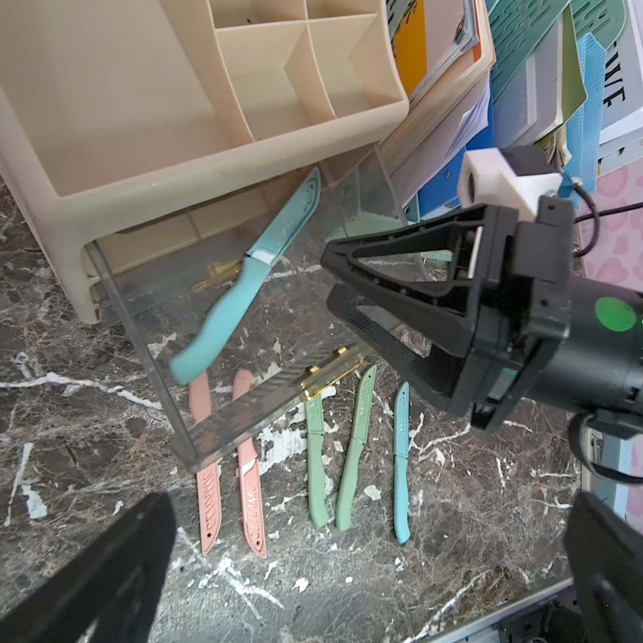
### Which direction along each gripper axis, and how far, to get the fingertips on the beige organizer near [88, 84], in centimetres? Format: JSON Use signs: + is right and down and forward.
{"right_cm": -12.8, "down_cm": -8.3, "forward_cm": 14.0}

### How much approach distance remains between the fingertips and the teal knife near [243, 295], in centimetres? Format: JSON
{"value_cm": 16.5}

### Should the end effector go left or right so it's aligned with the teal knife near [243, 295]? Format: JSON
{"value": "left"}

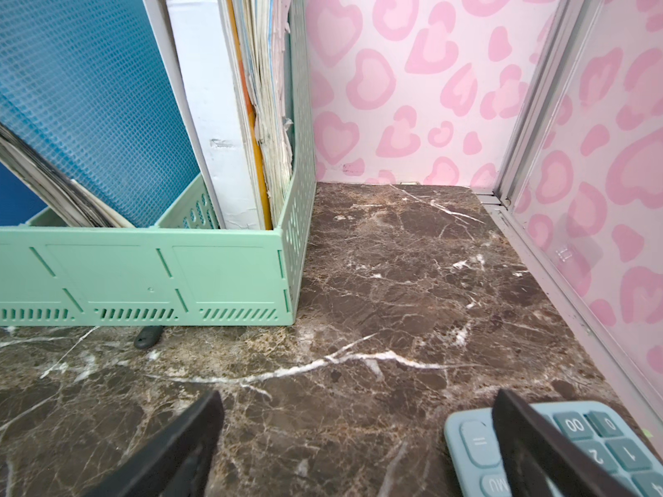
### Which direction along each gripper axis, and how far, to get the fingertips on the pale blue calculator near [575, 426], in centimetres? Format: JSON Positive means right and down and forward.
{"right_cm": 13.7, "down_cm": 8.3, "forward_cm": 4.9}

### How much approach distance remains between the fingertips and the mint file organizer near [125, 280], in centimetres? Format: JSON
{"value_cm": 11.2}

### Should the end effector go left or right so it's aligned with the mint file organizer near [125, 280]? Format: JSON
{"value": "left"}

